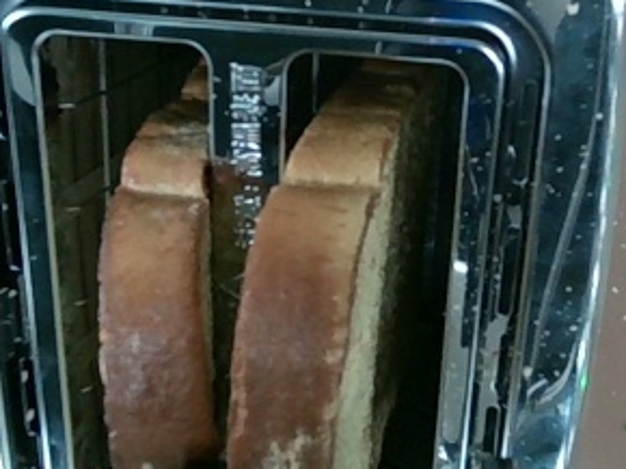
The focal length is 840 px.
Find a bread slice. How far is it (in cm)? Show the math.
Pixel: (156, 234)
Opposite edges: (100, 325), (210, 320)
Span in the image = √((210 − 100)² + (325 − 320)²) = 110 px
Actual span ≈ 2.0 cm
Distance from the camera = focal length × actual span / span in the image = 840 × 2.0 / 110 = 15.3 cm
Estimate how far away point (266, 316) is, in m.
0.140
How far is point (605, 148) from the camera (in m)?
0.168
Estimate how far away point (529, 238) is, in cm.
17.4
